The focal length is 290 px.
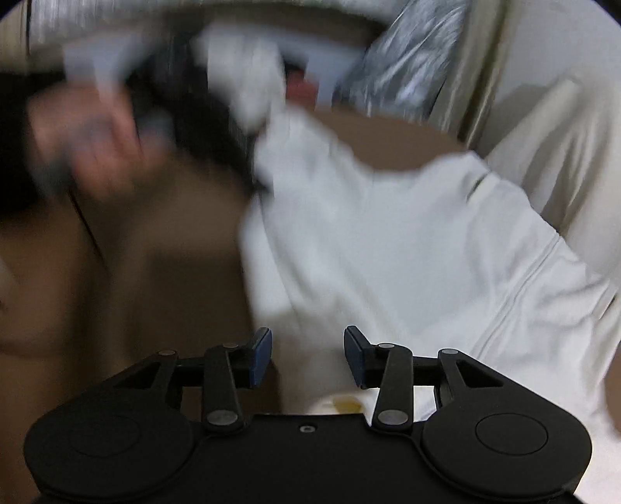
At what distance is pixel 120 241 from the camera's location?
0.922ft

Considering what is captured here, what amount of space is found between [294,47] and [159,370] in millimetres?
1104

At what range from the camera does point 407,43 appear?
0.813 m

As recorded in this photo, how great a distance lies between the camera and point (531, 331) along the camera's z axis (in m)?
0.301

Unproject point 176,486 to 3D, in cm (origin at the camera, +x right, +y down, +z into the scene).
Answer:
(-2.3, 3.7, 3.7)

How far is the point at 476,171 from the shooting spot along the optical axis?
0.438 m

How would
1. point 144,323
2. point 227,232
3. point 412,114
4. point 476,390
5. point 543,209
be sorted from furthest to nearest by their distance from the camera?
point 412,114, point 543,209, point 227,232, point 144,323, point 476,390

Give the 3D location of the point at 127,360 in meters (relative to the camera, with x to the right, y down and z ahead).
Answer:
(-0.150, 0.075, 0.203)

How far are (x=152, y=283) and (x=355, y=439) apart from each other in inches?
10.32

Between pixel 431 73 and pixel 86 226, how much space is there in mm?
1215

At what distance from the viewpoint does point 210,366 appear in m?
0.083

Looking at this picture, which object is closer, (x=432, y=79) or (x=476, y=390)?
(x=476, y=390)

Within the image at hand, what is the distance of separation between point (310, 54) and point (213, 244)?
94.0 cm

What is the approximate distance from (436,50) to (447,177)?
845 millimetres

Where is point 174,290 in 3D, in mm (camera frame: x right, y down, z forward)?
(-126, 19, 259)

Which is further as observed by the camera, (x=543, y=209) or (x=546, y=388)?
(x=543, y=209)

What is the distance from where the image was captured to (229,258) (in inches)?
11.72

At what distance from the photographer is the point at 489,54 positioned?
2.590ft

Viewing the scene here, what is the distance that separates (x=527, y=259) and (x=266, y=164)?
16.35 inches

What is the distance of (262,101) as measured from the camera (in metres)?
0.636

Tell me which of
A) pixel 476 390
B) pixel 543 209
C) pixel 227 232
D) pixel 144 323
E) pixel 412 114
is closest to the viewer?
pixel 476 390

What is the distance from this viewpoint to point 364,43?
2.808ft

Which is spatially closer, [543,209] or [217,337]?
[217,337]
